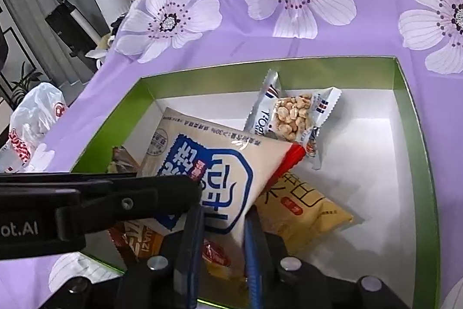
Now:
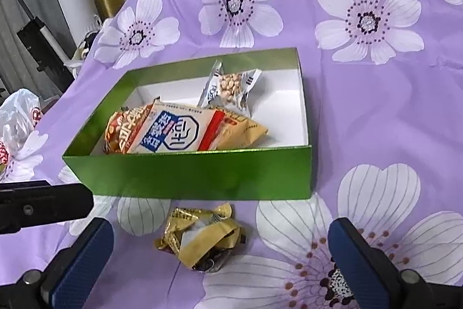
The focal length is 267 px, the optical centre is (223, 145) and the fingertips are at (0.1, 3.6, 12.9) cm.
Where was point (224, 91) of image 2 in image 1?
[282, 125]
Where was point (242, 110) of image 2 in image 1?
[309, 157]
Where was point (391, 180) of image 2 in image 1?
out of view
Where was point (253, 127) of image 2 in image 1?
[330, 213]
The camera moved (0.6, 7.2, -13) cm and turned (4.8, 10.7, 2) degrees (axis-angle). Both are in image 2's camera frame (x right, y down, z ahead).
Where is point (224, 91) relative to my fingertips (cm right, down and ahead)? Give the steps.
Match in image 1: (282, 125)
Lens distortion: small
Without the rotation = (282, 125) rotated by (-4.8, -10.7, -2) degrees = (231, 147)
Parallax in y = 147 - 91 = 56 px
Pixels from centre = 147 - 145 = 2 px
Depth = (focal length * move down - pixels from centre * move ahead) / parallax = (267 * 7.2 - 2 * (-13)) / 56 = (1922.4 - (-26)) / 56 = 1948.4 / 56 = 34.8 cm
Right of the camera ≈ 0.1 cm
Down from the camera ≈ -7.2 cm
From the fingertips = (right, down, depth) - fingertips = (0.1, -7.2, 34.8) - (0.1, 3.6, 12.9) = (0.0, -10.8, 21.9) cm
Between the fingers? no
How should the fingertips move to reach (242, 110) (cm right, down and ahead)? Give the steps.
Match in image 1: (309, 157)
Lens distortion: small
Without the rotation = (309, 157) rotated by (-4.8, -10.7, -2) degrees = (258, 177)
Parallax in y = 177 - 110 = 67 px
Pixels from centre = 177 - 145 = 32 px
Depth = (focal length * move down - pixels from centre * move ahead) / parallax = (267 * 7.2 - 32 * (-13)) / 67 = (1922.4 - (-416)) / 67 = 2338.4 / 67 = 34.9 cm
Right of the camera = (x - centre x) * depth / focal length = (242 - 223) * 34.9 / 267 = 2.5 cm
Down from the camera = (y - centre y) * depth / focal length = (110 - 145) * 34.9 / 267 = -4.6 cm
From the fingertips = (right, down, depth) - fingertips = (2.5, -4.6, 34.9) - (0.1, 3.6, 12.9) = (2.4, -8.2, 22.0) cm
Between the fingers? no
